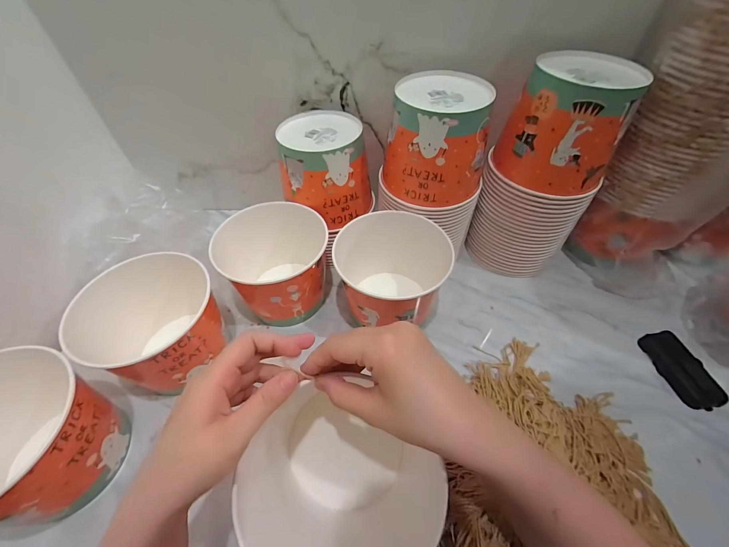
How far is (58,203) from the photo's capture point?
486 mm

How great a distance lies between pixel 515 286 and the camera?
0.558m

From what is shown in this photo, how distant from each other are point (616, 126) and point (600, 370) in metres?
0.331

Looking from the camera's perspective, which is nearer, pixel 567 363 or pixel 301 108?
pixel 567 363

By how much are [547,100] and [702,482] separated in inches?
19.20

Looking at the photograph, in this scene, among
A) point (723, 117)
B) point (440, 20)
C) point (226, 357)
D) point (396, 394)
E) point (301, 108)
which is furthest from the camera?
point (301, 108)

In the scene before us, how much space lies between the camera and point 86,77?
0.505 meters

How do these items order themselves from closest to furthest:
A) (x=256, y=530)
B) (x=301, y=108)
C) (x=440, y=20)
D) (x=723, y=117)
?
1. (x=256, y=530)
2. (x=723, y=117)
3. (x=440, y=20)
4. (x=301, y=108)

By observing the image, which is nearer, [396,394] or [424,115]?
[396,394]

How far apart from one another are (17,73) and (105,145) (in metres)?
0.133

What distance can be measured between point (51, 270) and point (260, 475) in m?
0.444

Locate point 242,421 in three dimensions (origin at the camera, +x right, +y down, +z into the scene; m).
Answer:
(-0.085, 0.103, 0.221)

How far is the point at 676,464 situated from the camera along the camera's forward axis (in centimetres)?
38.7

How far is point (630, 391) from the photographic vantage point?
1.453 ft

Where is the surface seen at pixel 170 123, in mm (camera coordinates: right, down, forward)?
(-351, -272, 574)

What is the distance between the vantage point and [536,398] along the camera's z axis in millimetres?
410

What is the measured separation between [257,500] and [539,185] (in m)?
0.519

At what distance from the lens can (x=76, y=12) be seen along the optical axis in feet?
1.467

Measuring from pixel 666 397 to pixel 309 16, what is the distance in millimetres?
719

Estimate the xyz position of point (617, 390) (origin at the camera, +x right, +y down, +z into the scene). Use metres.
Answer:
(0.354, 0.164, 0.444)

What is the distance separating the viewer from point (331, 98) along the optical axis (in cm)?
52.2

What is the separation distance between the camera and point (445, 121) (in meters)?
0.385

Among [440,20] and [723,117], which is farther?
[440,20]
